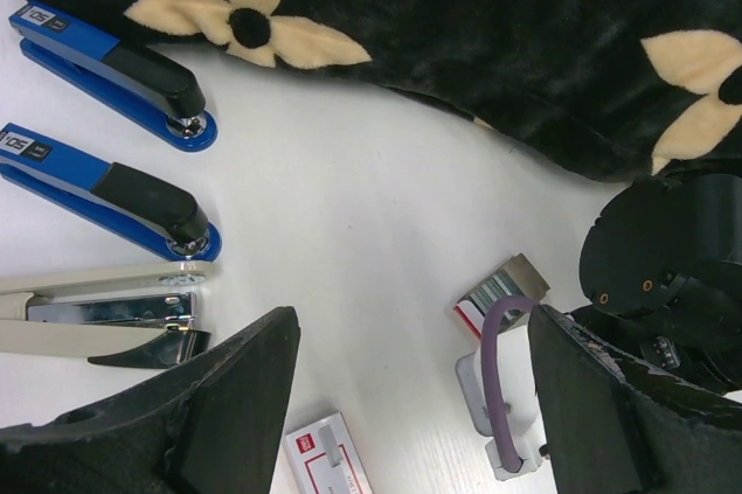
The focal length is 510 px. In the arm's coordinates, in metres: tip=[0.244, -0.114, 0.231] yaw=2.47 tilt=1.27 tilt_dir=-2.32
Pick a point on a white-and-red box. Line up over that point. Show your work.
White-and-red box: at (326, 465)
Where the gripper would land: (344, 391)
Offset right in the picture ≈ -0.010 m
Offset up in the picture ≈ -0.047 m
Picture right, in the arm's axes = (cos(yaw), sin(yaw)) = (cos(2.47), sin(2.47)) = (-0.783, 0.622)
Picture up, in the arm's axes = (-sin(yaw), cos(yaw)) = (-0.622, -0.783)
Move = offset right · picture right + offset up · picture up = -0.010 · (-0.783, 0.622) + (-0.047) · (-0.622, -0.783) = (0.037, 0.031) m
New position = tip + move = (0.244, -0.114) + (0.037, 0.031) = (0.281, -0.083) m
Distance to move = √(0.037² + 0.031²) = 0.048 m
Lined up before moving (within 0.02 m)? 0.048 ≥ 0.02, so no
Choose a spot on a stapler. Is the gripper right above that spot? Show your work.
Stapler: at (120, 72)
Where the gripper would land: (344, 391)
Offset right in the picture ≈ -0.162 m
Offset up in the picture ≈ 0.196 m
Picture right, in the arm's axes = (cos(yaw), sin(yaw)) = (cos(2.47), sin(2.47)) = (-0.783, 0.622)
Picture up, in the arm's axes = (-sin(yaw), cos(yaw)) = (-0.622, -0.783)
Move = offset right · picture right + offset up · picture up = -0.162 · (-0.783, 0.622) + 0.196 · (-0.622, -0.783) = (0.005, -0.254) m
New position = tip + move = (0.244, -0.114) + (0.005, -0.254) = (0.249, -0.368) m
Distance to move = √(0.005² + (-0.254)²) = 0.254 m
Lined up (within 0.02 m)? 0.254 ≥ 0.02, so no
